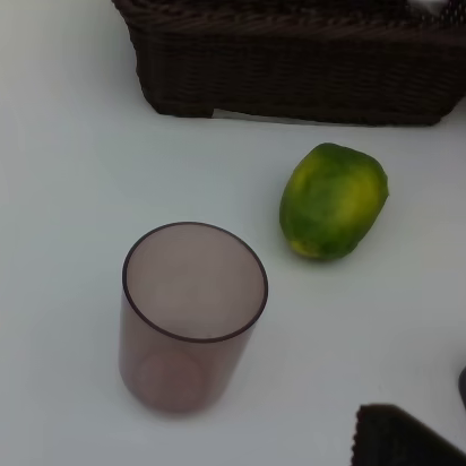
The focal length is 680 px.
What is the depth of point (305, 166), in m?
0.448
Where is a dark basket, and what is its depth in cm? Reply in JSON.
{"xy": [321, 54], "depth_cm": 47.6}
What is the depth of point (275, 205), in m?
0.494
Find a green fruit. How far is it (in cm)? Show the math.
Location: (337, 190)
Opposite edges: (304, 256), (356, 151)
Size in pixels = √((356 − 304)² + (256 − 151)²) = 117 px
Physical size ≈ 7.5 cm
Distance from the camera = focal length × physical size ÷ size in pixels = 680 × 7.5 ÷ 117 = 43.6 cm
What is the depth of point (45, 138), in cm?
51.4
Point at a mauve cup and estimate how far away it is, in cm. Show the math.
Location: (193, 281)
Opposite edges: (191, 411), (197, 222)
Size in pixels = √((197 − 191)² + (411 − 222)²) = 189 px
Physical size ≈ 10.6 cm
Distance from the camera = focal length × physical size ÷ size in pixels = 680 × 10.6 ÷ 189 = 38.1 cm
